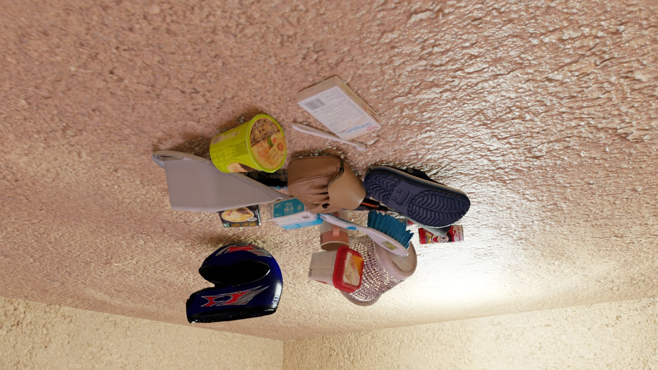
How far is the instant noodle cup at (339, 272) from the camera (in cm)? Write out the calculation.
Edges: (309, 268), (363, 268)
Actual span parallel to the image plane: about 14.9 cm
Span in pixels = 363 - 309 = 54 px
Focal length: about 470 px
Depth = focal length * actual span / span in pixels = 470 * 14.9 / 54 = 129.7 cm
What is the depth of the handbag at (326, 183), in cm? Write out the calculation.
Edges: (287, 183), (362, 183)
Actual span parallel to the image plane: about 17.3 cm
Span in pixels = 362 - 287 = 75 px
Depth = focal length * actual span / span in pixels = 470 * 17.3 / 75 = 108.4 cm
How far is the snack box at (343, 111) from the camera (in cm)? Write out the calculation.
Edges: (297, 92), (380, 127)
Actual span parallel to the image plane: about 16.5 cm
Span in pixels = sqrt((380 - 297)^2 + (127 - 92)^2) = 90 px
Depth = focal length * actual span / span in pixels = 470 * 16.5 / 90 = 86.2 cm
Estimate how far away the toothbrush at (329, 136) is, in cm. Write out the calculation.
Edges: (291, 124), (366, 148)
Actual span parallel to the image plane: about 16.1 cm
Span in pixels = sqrt((366 - 291)^2 + (148 - 124)^2) = 79 px
Depth = focal length * actual span / span in pixels = 470 * 16.1 / 79 = 95.8 cm
